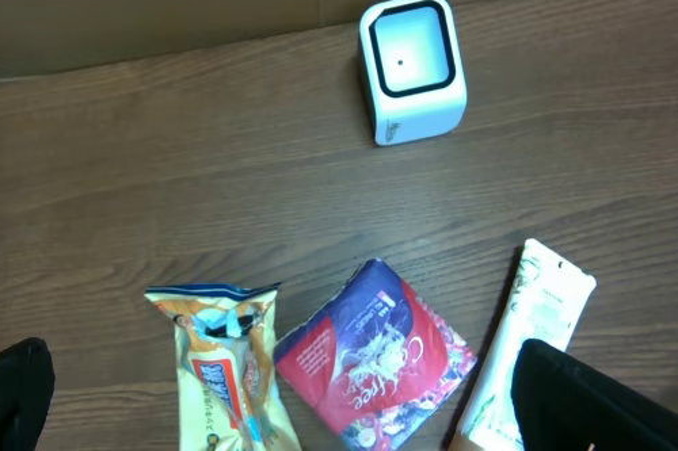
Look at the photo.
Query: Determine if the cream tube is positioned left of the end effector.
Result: no
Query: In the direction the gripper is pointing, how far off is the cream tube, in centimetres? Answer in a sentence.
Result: The fingertips would come level with the cream tube after a forward move of 25.3 cm.
